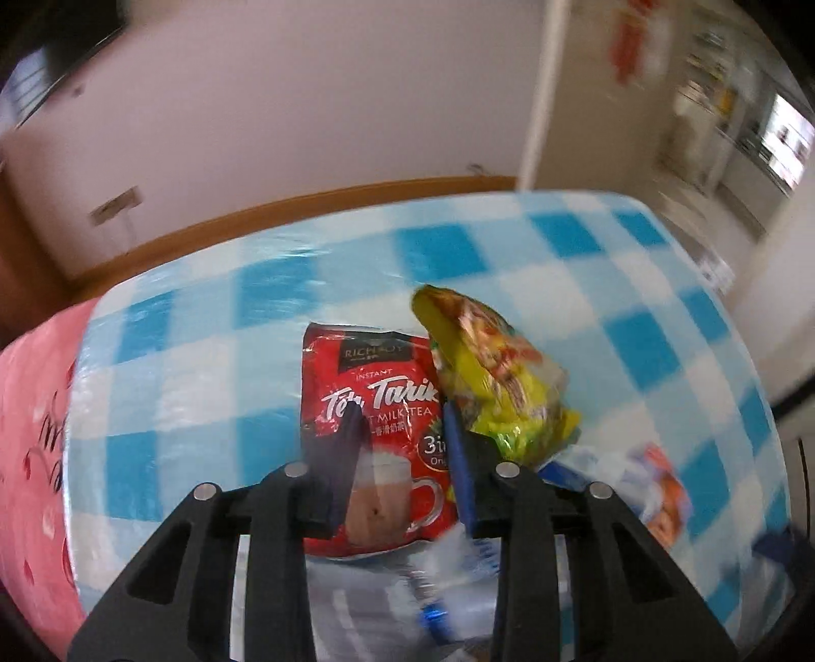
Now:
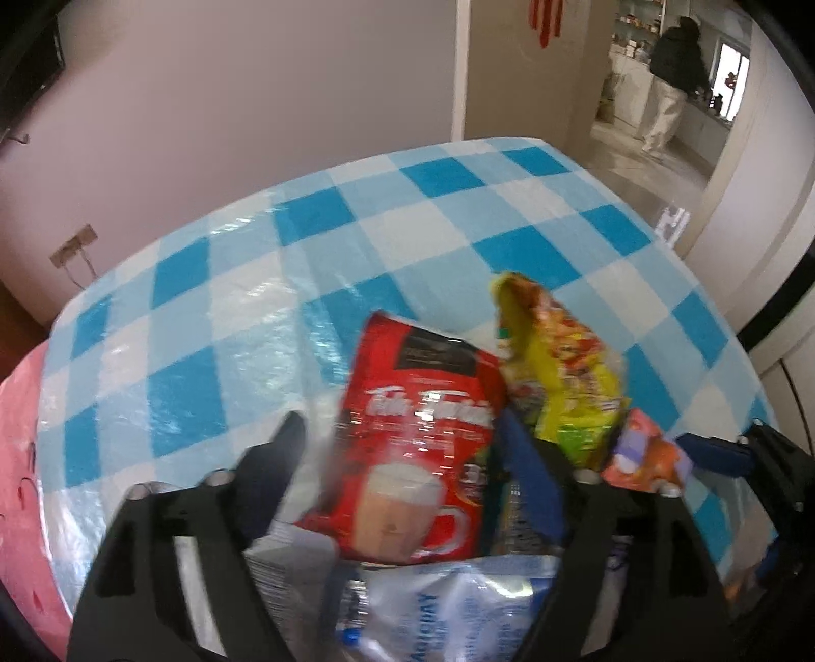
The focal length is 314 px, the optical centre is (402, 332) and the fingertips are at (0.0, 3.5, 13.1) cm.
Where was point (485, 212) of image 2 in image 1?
[608, 284]
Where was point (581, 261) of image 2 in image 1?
[680, 348]
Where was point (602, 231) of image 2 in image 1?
[693, 316]
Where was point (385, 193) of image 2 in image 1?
[517, 244]
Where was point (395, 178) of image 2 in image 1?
[523, 228]
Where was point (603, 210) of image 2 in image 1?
[695, 291]
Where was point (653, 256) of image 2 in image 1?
[730, 348]
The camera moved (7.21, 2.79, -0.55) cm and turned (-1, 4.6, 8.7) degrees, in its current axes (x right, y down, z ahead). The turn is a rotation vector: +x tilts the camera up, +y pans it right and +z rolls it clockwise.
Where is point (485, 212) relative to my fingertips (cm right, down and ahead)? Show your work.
Match in image 1: (608, 284)
Lens distortion: too large to triangulate
Depth by eye ≈ 21.8 cm
Right of the camera ≈ 6.2 cm
Down from the camera ≈ -9.1 cm
Offset = (right, down, depth) - fingertips = (6.2, -9.1, 21.8) - (0.0, 3.5, 13.1) = (6.2, -12.6, 8.7) cm
If I closed now, would that point be between the fingertips? no
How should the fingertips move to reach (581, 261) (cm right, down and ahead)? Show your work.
Match in image 1: (680, 348)
Lens distortion: too large to triangulate
Depth by eye ≈ 19.2 cm
Right of the camera ≈ 12.7 cm
Down from the camera ≈ -5.0 cm
Offset = (right, down, depth) - fingertips = (12.7, -5.0, 19.2) - (0.0, 3.5, 13.1) = (12.7, -8.5, 6.1) cm
If I closed now, would that point be between the fingertips? no
